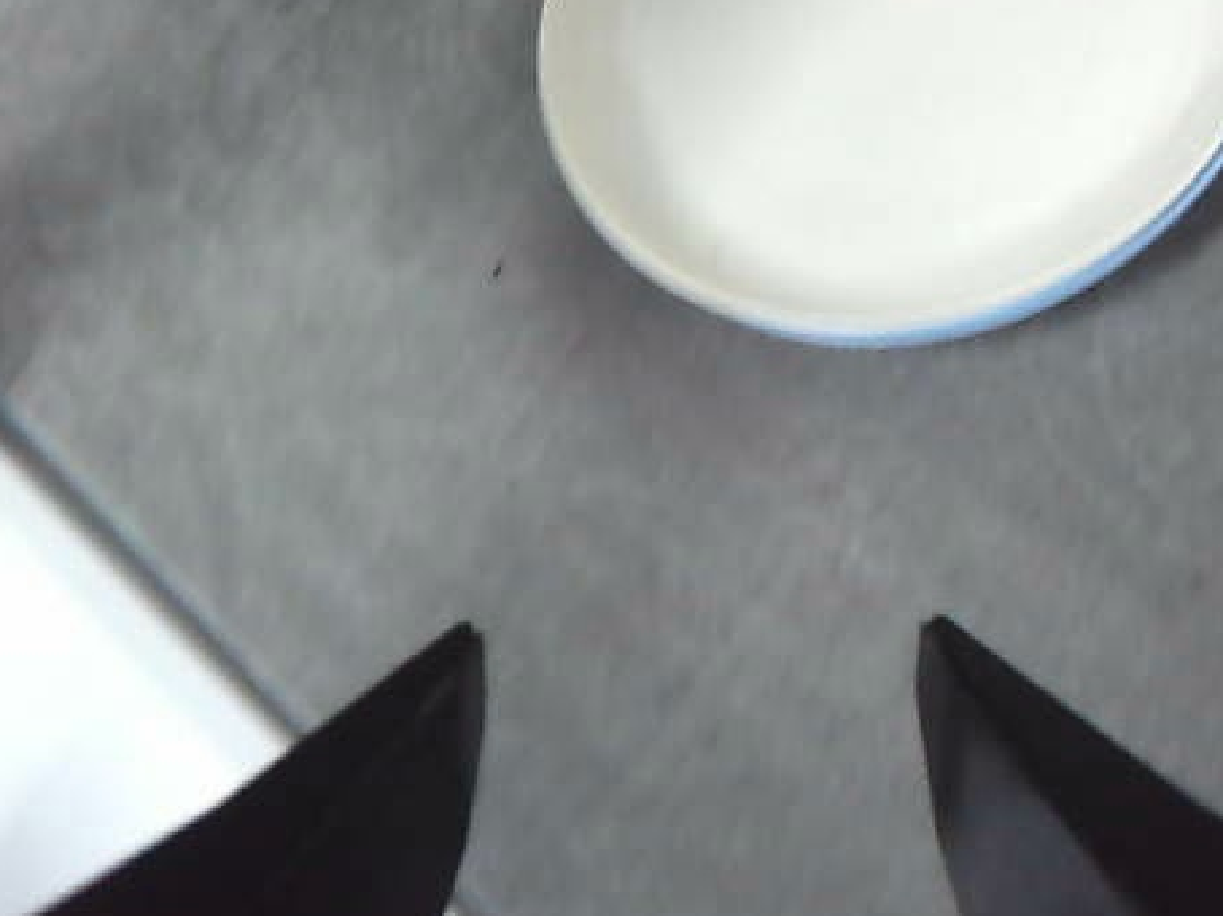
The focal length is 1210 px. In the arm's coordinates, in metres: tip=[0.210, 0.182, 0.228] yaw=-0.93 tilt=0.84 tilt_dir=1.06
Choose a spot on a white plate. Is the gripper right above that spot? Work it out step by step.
White plate: pixel (917, 17)
Spot straight below the gripper: (1039, 773)
Error right in the image ~ -0.013 m
Error up in the image ~ 0.215 m
Image right, in the arm's axes = (cos(yaw), sin(yaw)) = (cos(-0.93), sin(-0.93)) = (0.598, -0.802)
Image up, in the arm's axes = (-sin(yaw), cos(yaw)) = (0.802, 0.598)
Move = error right * image right + error up * image up = -0.013 * (0.598, -0.802) + 0.215 * (0.802, 0.598) = (0.165, 0.139) m
New position = tip + move = (0.210, 0.182) + (0.165, 0.139) = (0.375, 0.321) m
Length of the move = sqrt(0.165**2 + 0.139**2) = 0.216 m
Lined up (within 0.02 m)? 0.216 >= 0.02, so no
